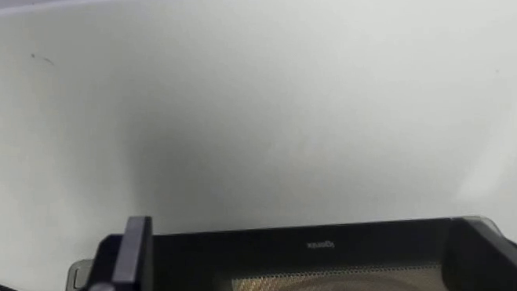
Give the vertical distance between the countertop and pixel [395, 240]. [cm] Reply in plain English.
Pixel [395, 240] is 4.0 cm above the countertop.
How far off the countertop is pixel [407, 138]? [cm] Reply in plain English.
Pixel [407, 138] is 0.0 cm above the countertop.
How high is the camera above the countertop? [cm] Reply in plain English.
The lens's height over the countertop is 41.1 cm.
